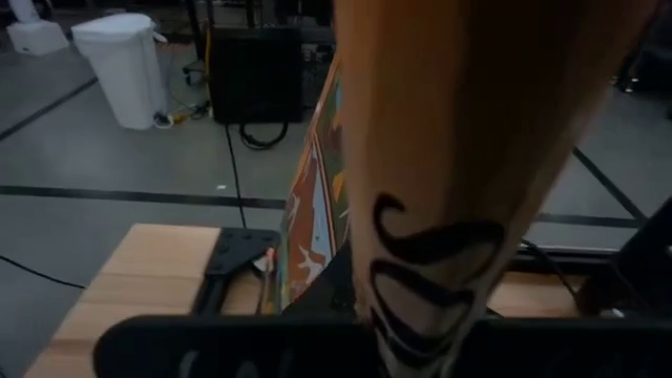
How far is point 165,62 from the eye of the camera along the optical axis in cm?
297.6

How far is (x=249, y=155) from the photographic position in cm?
199.4

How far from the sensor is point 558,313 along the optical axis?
32.1 centimetres

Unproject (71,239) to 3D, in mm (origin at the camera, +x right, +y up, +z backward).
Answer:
(-1138, -203, -1436)

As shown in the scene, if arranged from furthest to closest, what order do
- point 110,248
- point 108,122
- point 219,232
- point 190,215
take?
point 108,122 → point 190,215 → point 110,248 → point 219,232

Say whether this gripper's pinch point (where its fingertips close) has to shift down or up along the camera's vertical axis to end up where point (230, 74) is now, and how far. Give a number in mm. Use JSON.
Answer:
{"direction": "up", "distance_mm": 718}

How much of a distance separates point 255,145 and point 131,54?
0.838 m

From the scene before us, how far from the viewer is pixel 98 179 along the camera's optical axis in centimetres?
177.5

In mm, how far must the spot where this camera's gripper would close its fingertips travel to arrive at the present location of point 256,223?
1514

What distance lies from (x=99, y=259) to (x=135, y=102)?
1107mm

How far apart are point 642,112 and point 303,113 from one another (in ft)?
9.051

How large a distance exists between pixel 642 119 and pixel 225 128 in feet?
10.455

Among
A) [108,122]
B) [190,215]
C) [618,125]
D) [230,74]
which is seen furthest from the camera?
[618,125]

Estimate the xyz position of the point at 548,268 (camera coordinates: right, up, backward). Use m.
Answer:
(0.222, -0.080, -0.356)

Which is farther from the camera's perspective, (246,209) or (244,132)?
(244,132)

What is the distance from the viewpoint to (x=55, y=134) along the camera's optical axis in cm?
207.9

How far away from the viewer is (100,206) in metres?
1.608

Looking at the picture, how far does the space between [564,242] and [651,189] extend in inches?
34.37

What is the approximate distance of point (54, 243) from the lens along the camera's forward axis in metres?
1.415

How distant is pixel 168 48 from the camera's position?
3218 millimetres

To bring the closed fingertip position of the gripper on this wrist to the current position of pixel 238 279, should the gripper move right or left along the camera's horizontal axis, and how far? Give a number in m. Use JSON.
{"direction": "left", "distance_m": 0.107}

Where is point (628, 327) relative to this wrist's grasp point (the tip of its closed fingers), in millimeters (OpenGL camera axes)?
(20, 5, 75)

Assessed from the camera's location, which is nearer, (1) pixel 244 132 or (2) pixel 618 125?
(1) pixel 244 132

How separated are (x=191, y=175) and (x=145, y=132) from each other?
626 mm

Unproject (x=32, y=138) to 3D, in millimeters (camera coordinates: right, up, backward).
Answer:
(-1863, 330, -2044)

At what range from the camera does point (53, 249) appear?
4.561 ft

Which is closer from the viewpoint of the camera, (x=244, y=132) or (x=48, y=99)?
(x=244, y=132)
